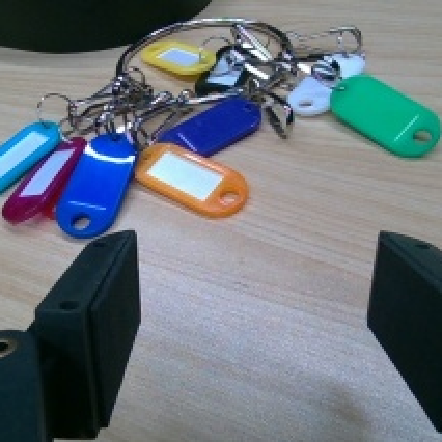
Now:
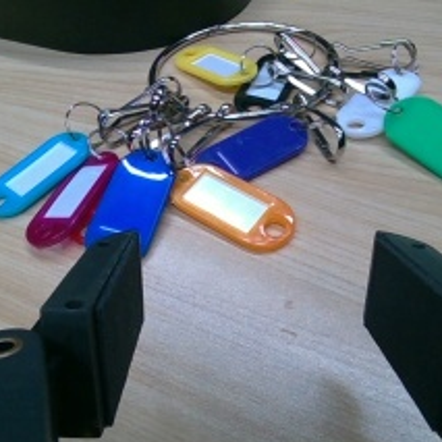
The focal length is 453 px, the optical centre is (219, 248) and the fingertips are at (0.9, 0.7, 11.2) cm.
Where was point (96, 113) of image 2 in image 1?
[66, 103]
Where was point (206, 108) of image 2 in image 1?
[168, 95]
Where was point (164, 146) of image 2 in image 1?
[128, 129]
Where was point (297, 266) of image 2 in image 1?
[249, 228]
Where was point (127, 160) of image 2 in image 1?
[94, 143]
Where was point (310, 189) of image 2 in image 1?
[262, 162]
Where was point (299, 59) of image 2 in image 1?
[255, 48]
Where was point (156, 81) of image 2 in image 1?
[122, 73]
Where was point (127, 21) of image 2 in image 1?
[95, 20]
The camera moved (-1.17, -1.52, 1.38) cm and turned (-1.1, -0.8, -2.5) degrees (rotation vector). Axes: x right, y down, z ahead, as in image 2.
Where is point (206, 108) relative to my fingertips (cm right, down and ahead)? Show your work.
In image 1: (168, 95)
Lens distortion: small
Without the rotation = (168, 95) rotated by (1.1, 0.8, 2.5) degrees = (181, 84)
Parallax in x = 181 − 206 = -25 px
Pixels from centre = 181 − 219 = -38 px
Depth = (focal length × move right − pixels from centre × move ahead) / parallax = (453 × (-1.17) − (-38) × 1.38) / (-25) = (-530.01 − (-52.44)) / (-25) = -477.57 / (-25) = 19.1 cm
Right of the camera = (x − centre x) × depth / focal length = (206 − 219) × 19.1 / 453 = -0.5 cm
Down from the camera = (y − centre y) × depth / focal length = (108 − 248) × 19.1 / 453 = -5.9 cm
Offset = (right, down, depth) − fingertips = (-0.5, -5.9, 19.1) − (0.9, 0.7, 11.2) = (-1.4, -6.6, 7.9) cm
Is that point where the fingertips would close? no
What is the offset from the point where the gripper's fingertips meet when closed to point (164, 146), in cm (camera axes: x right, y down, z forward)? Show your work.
In image 1: (128, 129)
Lens distortion: small
Without the rotation = (128, 129) rotated by (1.1, 0.8, 2.5) degrees = (140, 116)
Parallax in y = 116 − 146 = -30 px
Pixels from centre = 116 − 248 = -132 px
Depth = (focal length × move down − pixels from centre × move ahead) / parallax = (453 × (-1.52) − (-132) × 1.38) / (-30) = (-688.56 − (-182.16)) / (-30) = -506.4 / (-30) = 16.9 cm
Right of the camera = (x − centre x) × depth / focal length = (164 − 219) × 16.9 / 453 = -2.1 cm
Down from the camera = (y − centre y) × depth / focal length = (146 − 248) × 16.9 / 453 = -3.8 cm
Offset = (right, down, depth) − fingertips = (-2.1, -3.8, 16.9) − (0.9, 0.7, 11.2) = (-3.0, -4.5, 5.7) cm
Is that point where the fingertips would close? no
